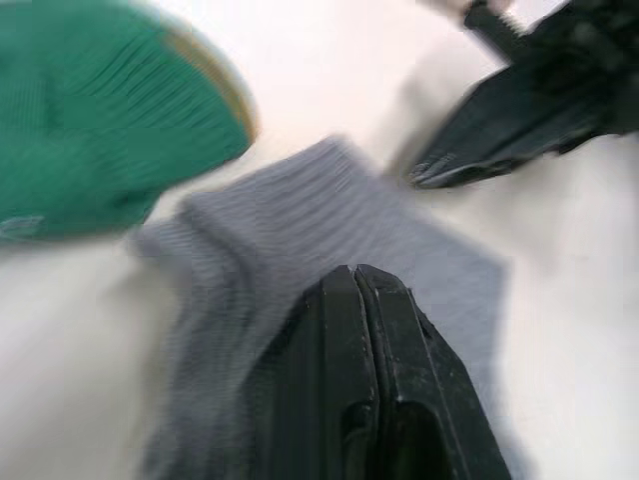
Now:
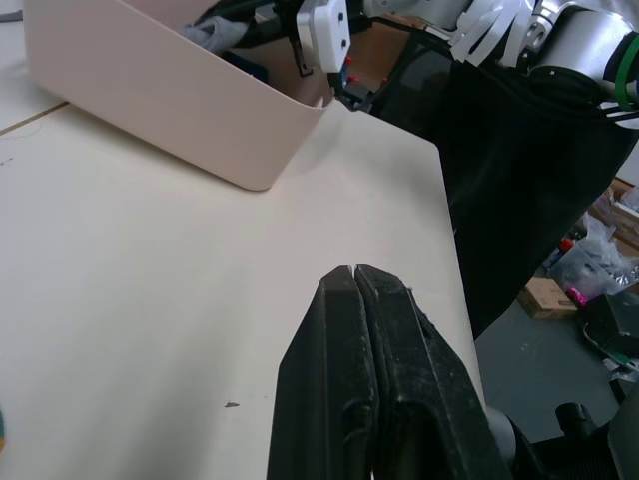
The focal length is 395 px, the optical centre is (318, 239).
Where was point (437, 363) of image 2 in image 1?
on the gripper
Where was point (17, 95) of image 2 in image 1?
out of view
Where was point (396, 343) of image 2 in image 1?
on the gripper
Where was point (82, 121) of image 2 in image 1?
out of view
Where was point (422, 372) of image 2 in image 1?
on the gripper
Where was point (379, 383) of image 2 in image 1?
on the gripper
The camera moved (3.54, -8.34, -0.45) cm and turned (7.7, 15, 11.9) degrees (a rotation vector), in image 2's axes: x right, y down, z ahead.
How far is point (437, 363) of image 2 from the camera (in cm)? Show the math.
Same point in image 1: it moves with the camera, so can't triangulate
Estimated depth: about 6.4 cm
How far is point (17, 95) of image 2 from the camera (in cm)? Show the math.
Same point in image 1: out of view, so can't triangulate
Estimated depth: about 31.1 cm
